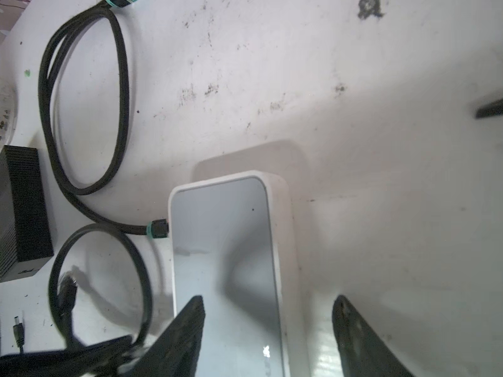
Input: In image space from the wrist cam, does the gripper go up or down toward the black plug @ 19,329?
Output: Down.
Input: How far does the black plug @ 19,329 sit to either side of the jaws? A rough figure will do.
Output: 33 centimeters left.
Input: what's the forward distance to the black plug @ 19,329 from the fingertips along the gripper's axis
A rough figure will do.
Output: About 11 centimeters.
